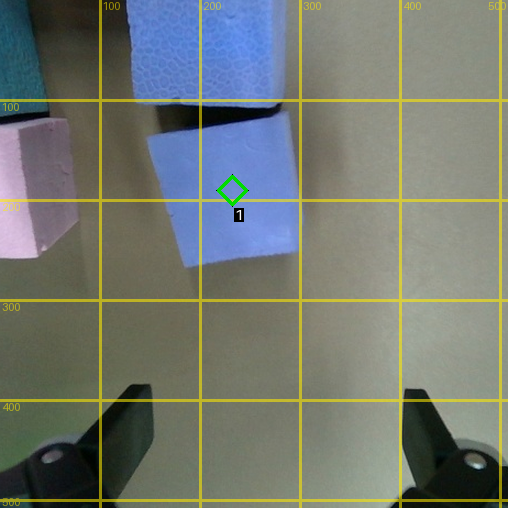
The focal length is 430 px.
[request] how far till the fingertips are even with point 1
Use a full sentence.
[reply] Point 1 lies ahead of the gripper tips, along the gripper axis, by 3.1 centimeters.
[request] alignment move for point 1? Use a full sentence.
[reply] The lateral and vertical move bringing the gripper in line with point 1 is 2.2 centimeters to the left and 8.5 centimeters up.
